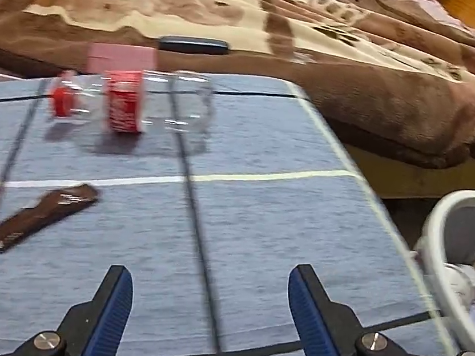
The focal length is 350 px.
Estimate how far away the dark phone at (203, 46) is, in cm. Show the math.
Real span: about 14.3 cm
Endpoints: (157, 43), (229, 48)
Span in the image = sqrt((229 - 157)^2 + (48 - 43)^2) = 72 px
Distance from the camera = focal length * real span / span in the image = 350 * 14.3 / 72 = 69.5 cm
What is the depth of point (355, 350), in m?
0.073
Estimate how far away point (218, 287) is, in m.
0.215
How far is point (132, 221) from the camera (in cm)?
25.0
